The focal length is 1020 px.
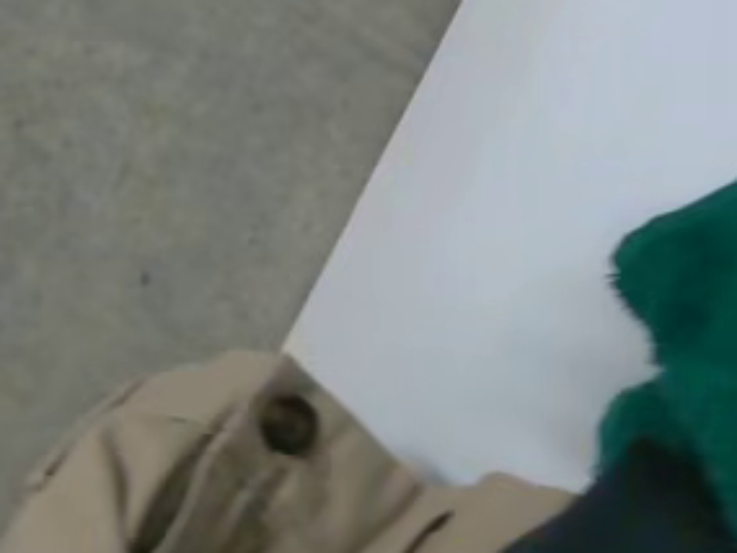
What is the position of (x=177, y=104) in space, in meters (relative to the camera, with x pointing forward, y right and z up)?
(0.632, -0.121, 0.109)

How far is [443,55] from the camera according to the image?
652mm

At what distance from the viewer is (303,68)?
0.653 meters

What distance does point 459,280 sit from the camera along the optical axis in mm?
461

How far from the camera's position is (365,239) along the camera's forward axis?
2.033ft

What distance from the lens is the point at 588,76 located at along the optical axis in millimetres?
433

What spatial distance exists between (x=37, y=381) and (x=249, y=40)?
25.2 centimetres

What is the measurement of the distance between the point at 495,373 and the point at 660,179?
0.316ft

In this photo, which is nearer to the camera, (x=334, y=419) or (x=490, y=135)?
(x=334, y=419)

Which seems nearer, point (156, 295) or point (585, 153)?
point (585, 153)

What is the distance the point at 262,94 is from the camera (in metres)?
0.647

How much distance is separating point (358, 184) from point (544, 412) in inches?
13.73

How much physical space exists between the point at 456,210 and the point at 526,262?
10.0 centimetres

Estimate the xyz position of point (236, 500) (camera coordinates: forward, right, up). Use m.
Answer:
(0.297, -0.038, -0.063)

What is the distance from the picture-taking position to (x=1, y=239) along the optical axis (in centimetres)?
61.2

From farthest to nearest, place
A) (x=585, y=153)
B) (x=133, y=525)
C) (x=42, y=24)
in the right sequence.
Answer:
(x=42, y=24)
(x=585, y=153)
(x=133, y=525)

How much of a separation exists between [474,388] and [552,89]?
14.9cm

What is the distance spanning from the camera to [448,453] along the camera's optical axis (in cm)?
39.5

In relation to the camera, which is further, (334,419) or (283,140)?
(283,140)

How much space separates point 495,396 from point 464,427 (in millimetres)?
20

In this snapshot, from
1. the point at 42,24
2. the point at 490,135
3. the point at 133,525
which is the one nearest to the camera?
the point at 133,525

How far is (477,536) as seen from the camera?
0.285m

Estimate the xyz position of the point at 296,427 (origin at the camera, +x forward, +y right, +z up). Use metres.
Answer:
(0.309, -0.022, -0.045)
